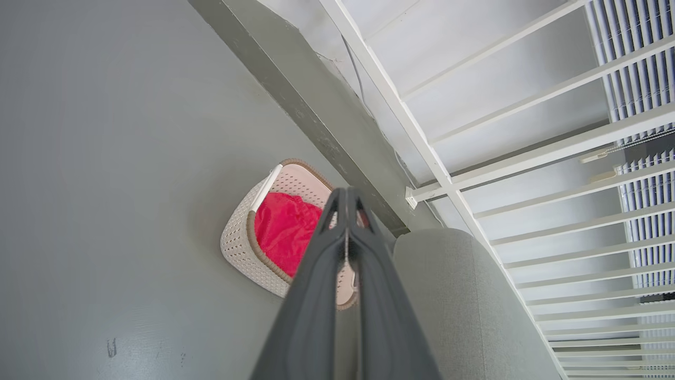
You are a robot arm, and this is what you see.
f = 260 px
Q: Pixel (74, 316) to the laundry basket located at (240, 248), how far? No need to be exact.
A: Approximately 22 centimetres.
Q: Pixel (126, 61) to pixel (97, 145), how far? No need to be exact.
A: Approximately 18 centimetres.
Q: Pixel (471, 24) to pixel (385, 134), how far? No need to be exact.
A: Approximately 48 centimetres.
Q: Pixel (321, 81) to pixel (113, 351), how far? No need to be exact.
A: Approximately 79 centimetres.
